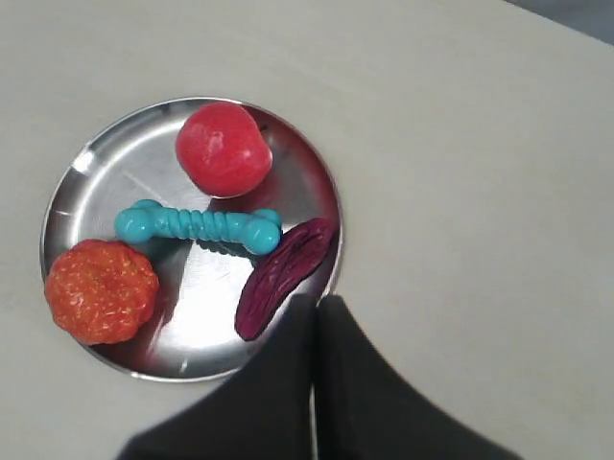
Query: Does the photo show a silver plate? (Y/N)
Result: Y
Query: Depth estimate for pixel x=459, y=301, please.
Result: 41.0 centimetres
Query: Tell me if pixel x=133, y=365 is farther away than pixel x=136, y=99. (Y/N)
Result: N
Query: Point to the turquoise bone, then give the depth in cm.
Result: x=198, y=224, 39.1 centimetres
